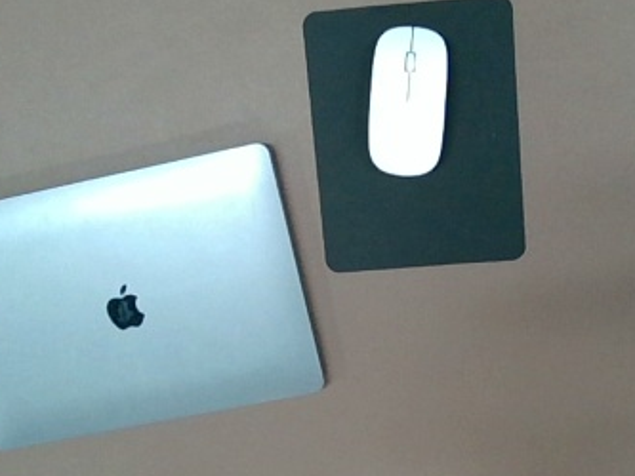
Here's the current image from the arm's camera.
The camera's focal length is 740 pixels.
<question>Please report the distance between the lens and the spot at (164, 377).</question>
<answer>64.5 cm</answer>
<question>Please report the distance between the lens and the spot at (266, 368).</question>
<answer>63.1 cm</answer>
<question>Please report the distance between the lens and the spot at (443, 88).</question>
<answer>56.5 cm</answer>
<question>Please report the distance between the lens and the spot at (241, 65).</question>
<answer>60.7 cm</answer>
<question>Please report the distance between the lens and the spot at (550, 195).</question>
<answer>58.3 cm</answer>
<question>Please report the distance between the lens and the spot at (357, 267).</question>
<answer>61.4 cm</answer>
